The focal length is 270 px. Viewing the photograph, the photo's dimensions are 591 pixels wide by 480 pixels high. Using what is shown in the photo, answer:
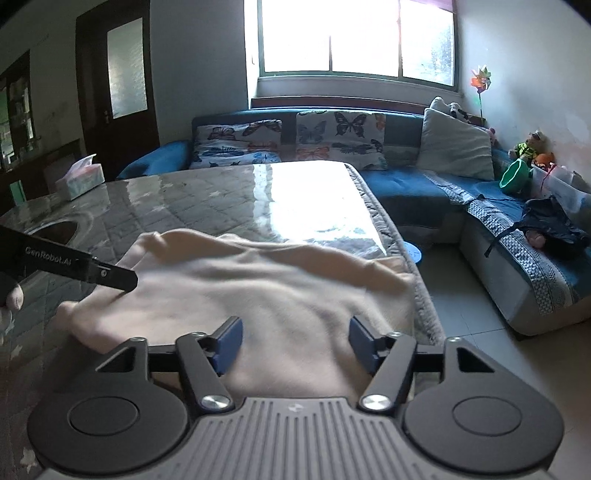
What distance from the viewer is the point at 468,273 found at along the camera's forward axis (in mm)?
1265

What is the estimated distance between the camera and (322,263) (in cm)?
22.4

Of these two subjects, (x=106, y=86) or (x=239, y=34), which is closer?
(x=239, y=34)

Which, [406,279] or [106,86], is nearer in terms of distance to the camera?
[406,279]

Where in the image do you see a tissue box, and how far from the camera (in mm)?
[79,181], 520 mm

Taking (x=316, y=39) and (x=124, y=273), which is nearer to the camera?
(x=124, y=273)

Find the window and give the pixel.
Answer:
(354, 37)

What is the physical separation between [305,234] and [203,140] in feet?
5.597

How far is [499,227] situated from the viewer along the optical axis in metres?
1.006

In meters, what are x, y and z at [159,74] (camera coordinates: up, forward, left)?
(1.425, 1.610, 1.069)

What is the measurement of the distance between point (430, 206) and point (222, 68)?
1705 mm

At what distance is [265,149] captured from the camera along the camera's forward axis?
67.78 inches

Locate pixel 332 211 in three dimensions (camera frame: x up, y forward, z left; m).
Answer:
(0.062, 0.373, -0.050)

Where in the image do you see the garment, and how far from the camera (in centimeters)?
[236, 292], 19.9 centimeters

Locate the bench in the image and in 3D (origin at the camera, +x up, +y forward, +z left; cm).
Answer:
(206, 199), at (9.1, 42.7, 14.5)

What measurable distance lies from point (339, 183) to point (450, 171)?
1613 millimetres

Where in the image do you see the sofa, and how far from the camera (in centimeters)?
(417,192), 132.3 centimeters

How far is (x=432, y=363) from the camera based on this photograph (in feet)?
0.262

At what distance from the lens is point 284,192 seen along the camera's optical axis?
1.424 ft

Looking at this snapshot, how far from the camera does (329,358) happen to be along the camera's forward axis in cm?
14.8

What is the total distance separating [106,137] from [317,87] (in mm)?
2081

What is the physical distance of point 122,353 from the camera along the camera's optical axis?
74 millimetres
